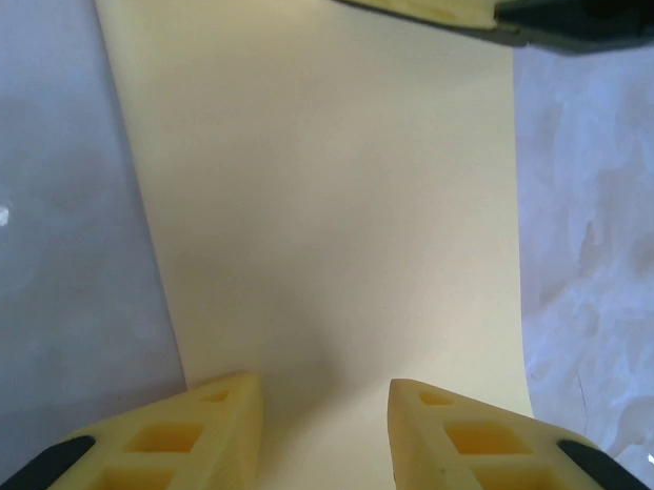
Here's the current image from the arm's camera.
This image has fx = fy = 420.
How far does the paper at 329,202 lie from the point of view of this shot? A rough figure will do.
9 centimetres.

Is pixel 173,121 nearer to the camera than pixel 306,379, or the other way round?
Pixel 173,121.

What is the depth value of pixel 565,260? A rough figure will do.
14 centimetres.

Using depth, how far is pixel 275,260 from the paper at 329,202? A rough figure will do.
2 centimetres.

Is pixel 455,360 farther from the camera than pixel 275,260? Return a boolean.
True

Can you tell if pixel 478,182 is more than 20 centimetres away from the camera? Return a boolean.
False

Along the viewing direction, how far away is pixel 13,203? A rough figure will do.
7 centimetres.

